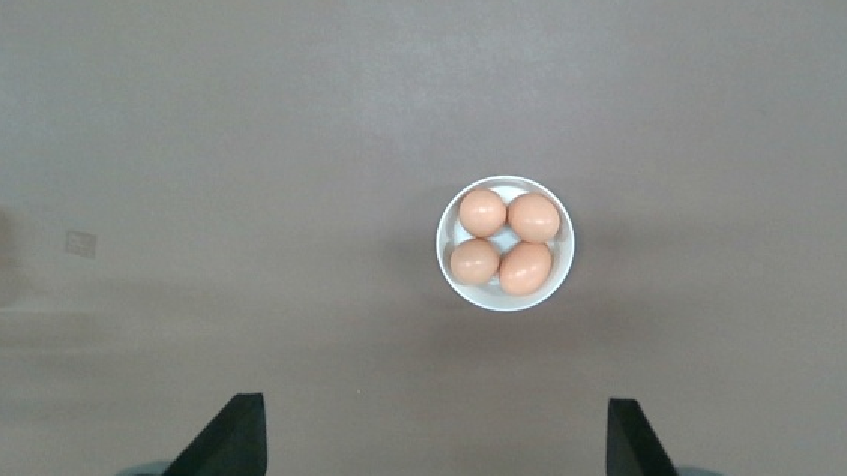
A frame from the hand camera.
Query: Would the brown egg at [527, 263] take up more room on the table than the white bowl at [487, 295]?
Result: no
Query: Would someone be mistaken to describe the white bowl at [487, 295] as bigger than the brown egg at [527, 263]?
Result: no
